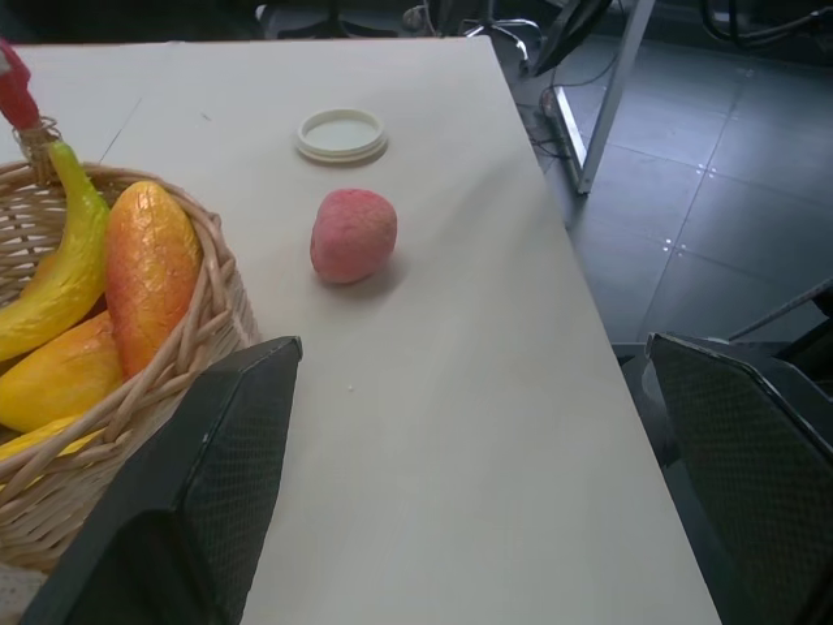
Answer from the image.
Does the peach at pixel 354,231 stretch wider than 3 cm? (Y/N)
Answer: Y
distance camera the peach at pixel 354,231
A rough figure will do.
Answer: The depth is 31 cm.
